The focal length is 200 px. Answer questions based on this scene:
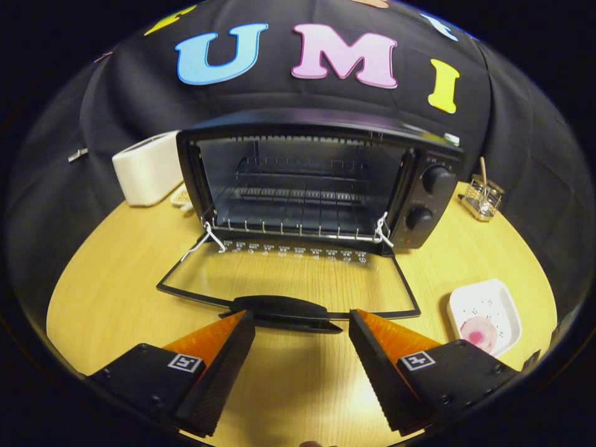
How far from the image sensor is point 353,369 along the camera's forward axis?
15.0cm

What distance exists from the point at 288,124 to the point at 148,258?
0.321 m

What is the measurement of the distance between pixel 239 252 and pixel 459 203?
56.7 cm

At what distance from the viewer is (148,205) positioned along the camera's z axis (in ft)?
1.322

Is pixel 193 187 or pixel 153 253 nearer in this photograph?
pixel 193 187

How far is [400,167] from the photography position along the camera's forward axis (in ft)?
0.667

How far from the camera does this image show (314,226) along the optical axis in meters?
0.274

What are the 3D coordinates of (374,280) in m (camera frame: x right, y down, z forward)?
(0.102, 0.087, 0.250)

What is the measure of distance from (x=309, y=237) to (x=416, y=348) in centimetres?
20.6

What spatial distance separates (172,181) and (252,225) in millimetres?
333

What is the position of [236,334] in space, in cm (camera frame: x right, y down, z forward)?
(-3.8, 7.7, 10.3)

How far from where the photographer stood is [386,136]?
6.67 inches

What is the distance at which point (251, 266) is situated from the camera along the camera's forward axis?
0.888 feet

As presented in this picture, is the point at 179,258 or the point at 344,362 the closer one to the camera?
the point at 344,362

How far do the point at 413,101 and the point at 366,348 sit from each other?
830 mm

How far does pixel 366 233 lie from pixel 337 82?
595 mm

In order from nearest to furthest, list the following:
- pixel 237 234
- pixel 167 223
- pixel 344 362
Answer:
pixel 344 362
pixel 237 234
pixel 167 223

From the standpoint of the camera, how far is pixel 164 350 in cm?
6.4

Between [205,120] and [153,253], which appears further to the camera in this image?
[205,120]

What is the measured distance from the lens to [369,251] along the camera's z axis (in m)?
0.278

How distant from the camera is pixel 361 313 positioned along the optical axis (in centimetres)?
13.1

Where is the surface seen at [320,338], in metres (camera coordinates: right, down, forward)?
(0.023, 0.142, 0.186)

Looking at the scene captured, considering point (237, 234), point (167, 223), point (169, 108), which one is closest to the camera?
point (237, 234)
